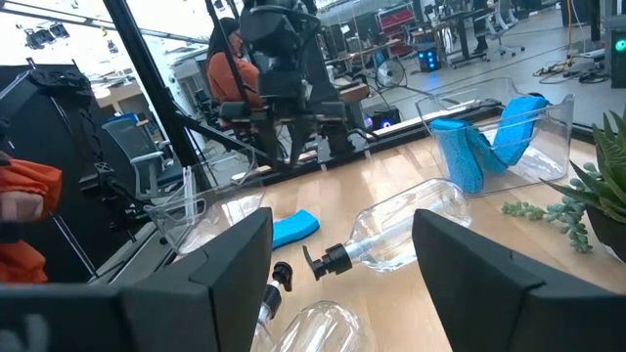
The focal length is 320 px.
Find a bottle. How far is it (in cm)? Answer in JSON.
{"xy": [379, 247], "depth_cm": 35.3}
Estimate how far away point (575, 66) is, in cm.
346.3
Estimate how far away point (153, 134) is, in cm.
363.4
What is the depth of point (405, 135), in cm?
78.9
